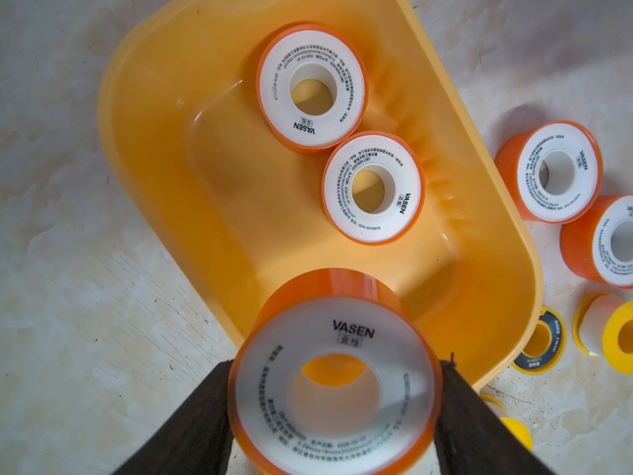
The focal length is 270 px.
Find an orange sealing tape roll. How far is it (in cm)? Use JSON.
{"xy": [306, 53], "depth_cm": 16.3}
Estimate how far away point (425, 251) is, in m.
0.204
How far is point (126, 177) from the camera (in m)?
0.121
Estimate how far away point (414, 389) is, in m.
0.080
